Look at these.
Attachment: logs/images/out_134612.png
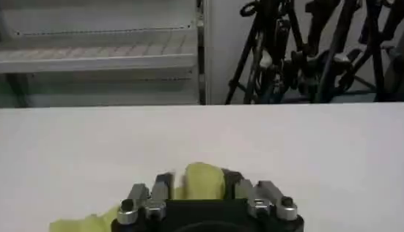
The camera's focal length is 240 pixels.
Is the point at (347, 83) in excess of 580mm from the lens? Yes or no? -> Yes.
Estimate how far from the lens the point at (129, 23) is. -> 1087mm, roughly.
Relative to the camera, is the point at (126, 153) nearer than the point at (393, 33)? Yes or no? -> Yes.
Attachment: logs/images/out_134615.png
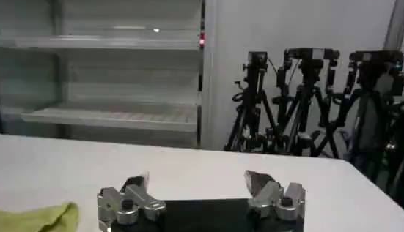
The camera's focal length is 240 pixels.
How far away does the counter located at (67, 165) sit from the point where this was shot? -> It's about 541mm away.
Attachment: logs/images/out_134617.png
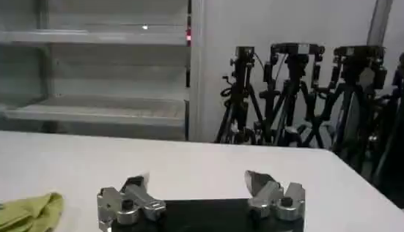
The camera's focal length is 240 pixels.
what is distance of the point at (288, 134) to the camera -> Depth: 1275mm.
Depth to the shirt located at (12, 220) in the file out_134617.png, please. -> 317mm or so.
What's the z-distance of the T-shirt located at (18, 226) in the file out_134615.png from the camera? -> Around 328mm.
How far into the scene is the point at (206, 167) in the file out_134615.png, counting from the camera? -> Approximately 552mm.
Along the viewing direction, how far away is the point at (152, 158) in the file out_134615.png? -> Its depth is about 589mm.
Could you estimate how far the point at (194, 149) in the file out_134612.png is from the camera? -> Estimated at 255mm.
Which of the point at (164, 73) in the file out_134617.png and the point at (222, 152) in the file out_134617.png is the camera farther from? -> It's the point at (164, 73) in the file out_134617.png.
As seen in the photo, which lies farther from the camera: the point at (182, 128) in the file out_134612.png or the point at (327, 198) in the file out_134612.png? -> It's the point at (182, 128) in the file out_134612.png.
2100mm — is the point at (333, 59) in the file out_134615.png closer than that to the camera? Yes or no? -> Yes.
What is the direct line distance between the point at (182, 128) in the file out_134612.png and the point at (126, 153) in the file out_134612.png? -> 73mm
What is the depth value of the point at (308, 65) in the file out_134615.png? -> It's roughly 1179mm from the lens.
